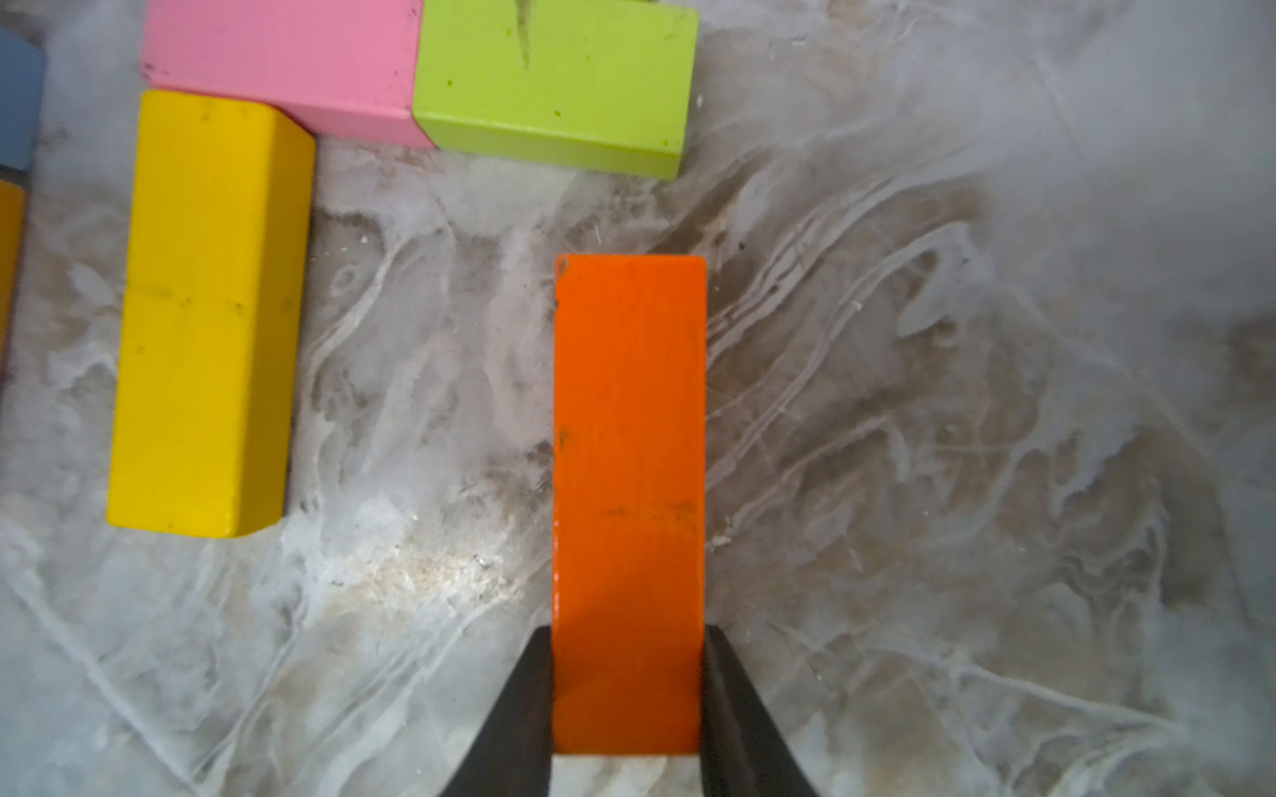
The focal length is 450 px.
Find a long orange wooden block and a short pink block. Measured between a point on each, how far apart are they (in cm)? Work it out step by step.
Long orange wooden block: pixel (629, 483), depth ≈ 8.3 cm
Short pink block: pixel (283, 62), depth ≈ 9.7 cm
Gap in the image plane ≈ 11.2 cm
Depth gap = 9.7 - 8.3 = 1.4 cm
Straight-line distance = √(gap in the image plane² + depth gap²) = √(11.2² + 1.4²) = 11.3 cm
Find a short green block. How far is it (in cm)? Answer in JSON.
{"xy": [552, 75], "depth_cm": 9.7}
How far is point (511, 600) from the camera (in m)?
0.115
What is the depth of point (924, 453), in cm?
11.4
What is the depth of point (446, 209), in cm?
11.2
